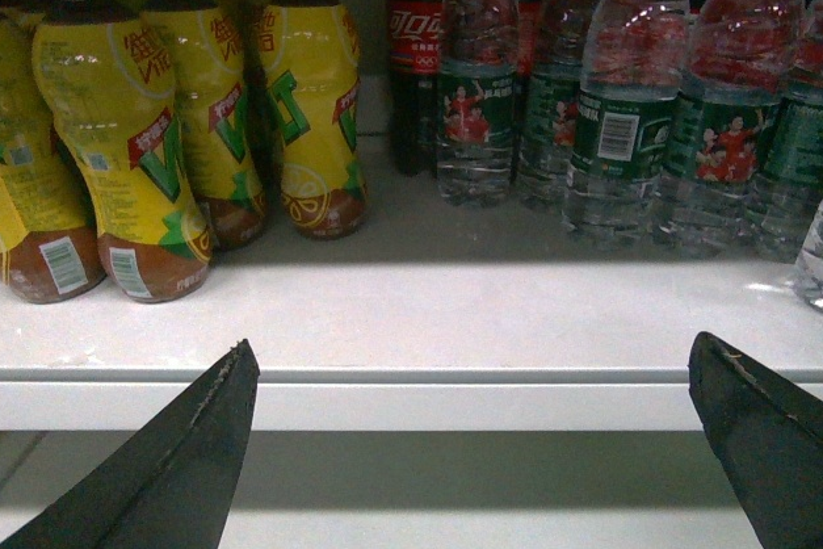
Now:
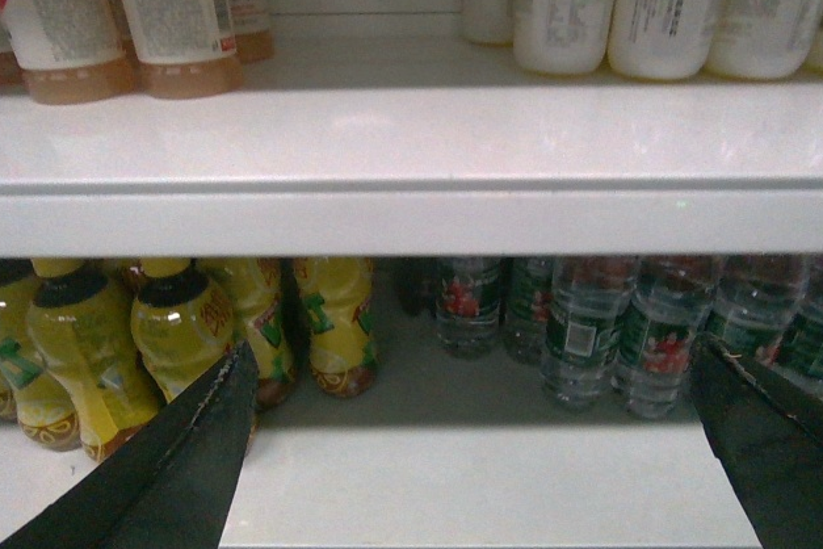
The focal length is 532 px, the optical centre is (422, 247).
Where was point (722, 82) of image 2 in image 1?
out of view
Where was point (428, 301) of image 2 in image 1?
[427, 156]
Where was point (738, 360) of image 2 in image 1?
on the gripper
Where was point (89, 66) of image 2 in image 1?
out of view
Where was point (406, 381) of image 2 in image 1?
[400, 226]
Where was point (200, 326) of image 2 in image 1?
[124, 61]
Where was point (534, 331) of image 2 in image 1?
[555, 163]
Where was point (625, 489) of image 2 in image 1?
[677, 316]
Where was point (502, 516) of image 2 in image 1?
[522, 343]
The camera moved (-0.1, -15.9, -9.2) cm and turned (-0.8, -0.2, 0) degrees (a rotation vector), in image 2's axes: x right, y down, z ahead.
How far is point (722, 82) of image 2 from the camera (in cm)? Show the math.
In image 1: out of view, so can't triangulate
Depth by eye ≈ 35.6 cm
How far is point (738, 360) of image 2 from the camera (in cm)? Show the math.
In image 1: it moves with the camera, so can't triangulate
Depth by eye ≈ 8.8 cm
